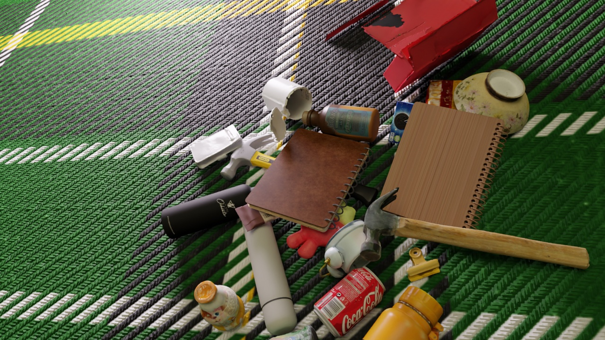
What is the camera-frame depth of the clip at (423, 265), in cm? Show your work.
Opposite edges: (416, 247), (416, 280)
Physical size across the view ≈ 5.4 cm
Apparent size = 280 − 247 = 33 px
Focal length ≈ 430 px
Depth = focal length × physical size / apparent size = 430 × 5.4 / 33 = 70.4 cm
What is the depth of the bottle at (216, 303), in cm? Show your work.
Opposite edges: (199, 305), (244, 306)
Physical size across the view ≈ 7.3 cm
Apparent size = √((244 − 199)² + (306 − 305)²) = 45 px
Depth = focal length × physical size / apparent size = 430 × 7.3 / 45 = 69.8 cm
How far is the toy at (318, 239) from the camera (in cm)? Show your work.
Opposite edges: (298, 254), (353, 207)
Physical size across the view ≈ 12.9 cm
Apparent size = √((353 − 298)² + (254 − 207)²) = 72 px
Depth = focal length × physical size / apparent size = 430 × 12.9 / 72 = 77.0 cm
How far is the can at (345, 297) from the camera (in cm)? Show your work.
Opposite edges: (323, 324), (376, 276)
Physical size across the view ≈ 11.1 cm
Apparent size = √((376 − 323)² + (324 − 276)²) = 72 px
Depth = focal length × physical size / apparent size = 430 × 11.1 / 72 = 66.3 cm
